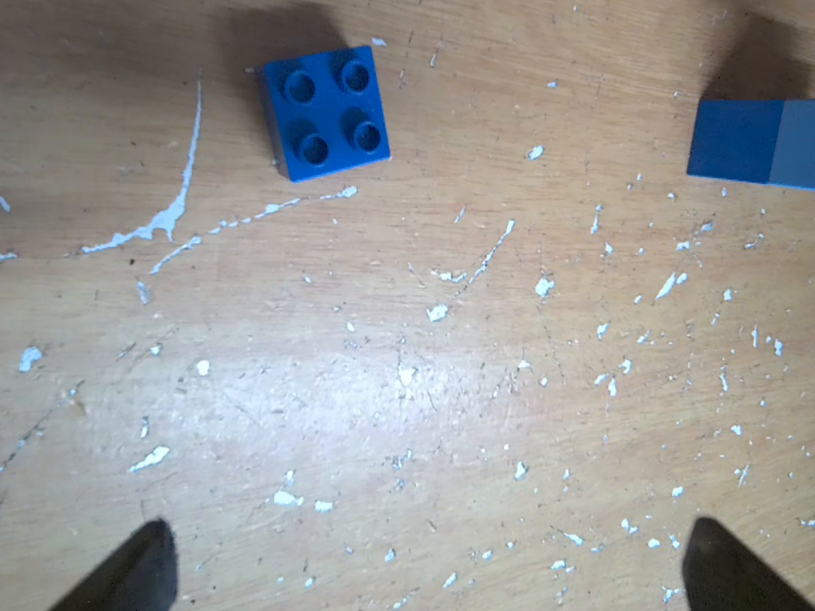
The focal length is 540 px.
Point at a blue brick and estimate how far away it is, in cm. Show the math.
Pixel: (322, 102)
Edge pixels: (269, 125), (380, 103)
Size in pixels = √((380 - 269)² + (125 - 103)²) = 113 px
Real size ≈ 3.3 cm
Distance = focal length × real size / size in pixels = 540 × 3.3 / 113 = 15.8 cm
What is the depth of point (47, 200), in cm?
14.8
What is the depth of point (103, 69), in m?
0.147
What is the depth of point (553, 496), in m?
0.258
